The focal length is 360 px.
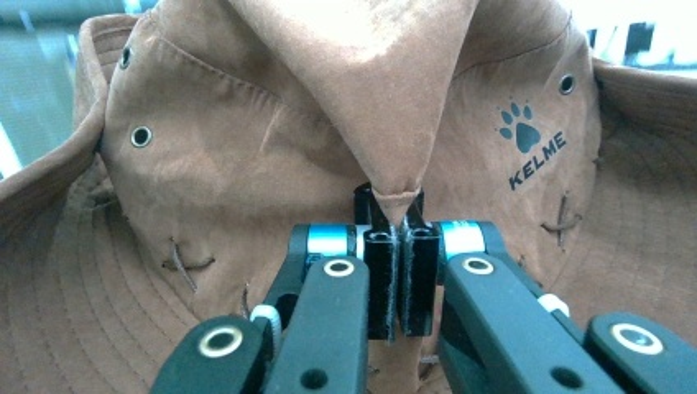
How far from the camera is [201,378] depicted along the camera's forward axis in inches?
1.94

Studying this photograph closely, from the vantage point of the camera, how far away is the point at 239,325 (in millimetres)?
58

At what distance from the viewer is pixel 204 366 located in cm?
5.1

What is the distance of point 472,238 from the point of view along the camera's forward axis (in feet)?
0.289

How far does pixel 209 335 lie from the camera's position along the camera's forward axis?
57 mm

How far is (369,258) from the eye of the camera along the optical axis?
8.7 cm

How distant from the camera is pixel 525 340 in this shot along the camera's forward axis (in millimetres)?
55

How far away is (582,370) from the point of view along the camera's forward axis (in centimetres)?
4.9
